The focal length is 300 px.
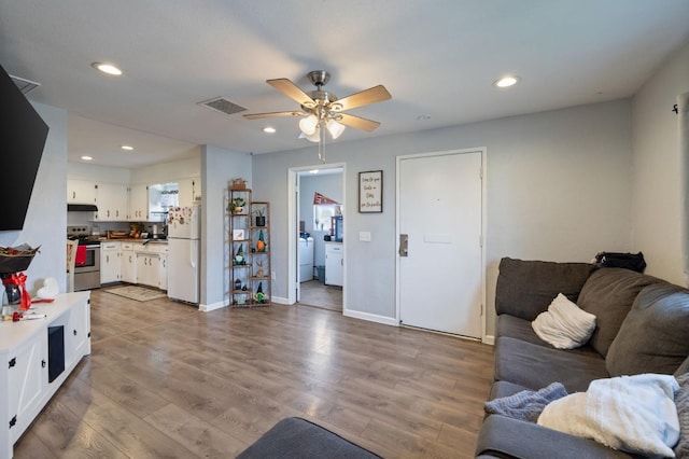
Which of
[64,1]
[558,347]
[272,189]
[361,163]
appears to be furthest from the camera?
[272,189]

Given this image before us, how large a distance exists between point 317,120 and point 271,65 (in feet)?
1.55

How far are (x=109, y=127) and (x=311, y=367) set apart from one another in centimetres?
374

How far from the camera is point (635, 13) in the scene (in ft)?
5.27

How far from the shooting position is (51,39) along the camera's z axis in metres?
1.83

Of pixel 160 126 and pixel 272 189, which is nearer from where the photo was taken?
pixel 160 126

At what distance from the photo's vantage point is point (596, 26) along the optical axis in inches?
67.5

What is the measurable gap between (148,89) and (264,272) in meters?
3.13

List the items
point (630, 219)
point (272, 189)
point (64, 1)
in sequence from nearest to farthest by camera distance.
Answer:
point (64, 1) < point (630, 219) < point (272, 189)

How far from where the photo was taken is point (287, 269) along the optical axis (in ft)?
15.6

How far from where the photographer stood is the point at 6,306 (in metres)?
2.30

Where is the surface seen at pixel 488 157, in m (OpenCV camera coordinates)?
(1.55, -0.77, 3.26)

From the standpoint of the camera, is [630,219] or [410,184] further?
[410,184]

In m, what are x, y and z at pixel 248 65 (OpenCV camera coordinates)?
(-0.68, -1.15, 2.12)

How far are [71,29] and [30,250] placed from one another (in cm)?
186

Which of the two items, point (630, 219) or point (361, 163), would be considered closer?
point (630, 219)

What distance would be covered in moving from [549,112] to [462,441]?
2974mm

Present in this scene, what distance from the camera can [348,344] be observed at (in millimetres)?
3246

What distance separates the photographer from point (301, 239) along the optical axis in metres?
6.55

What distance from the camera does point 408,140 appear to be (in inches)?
146

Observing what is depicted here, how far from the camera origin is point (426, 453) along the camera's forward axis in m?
1.73

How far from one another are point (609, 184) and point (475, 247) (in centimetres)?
129

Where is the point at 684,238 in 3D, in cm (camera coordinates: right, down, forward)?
(202, 5, 180)
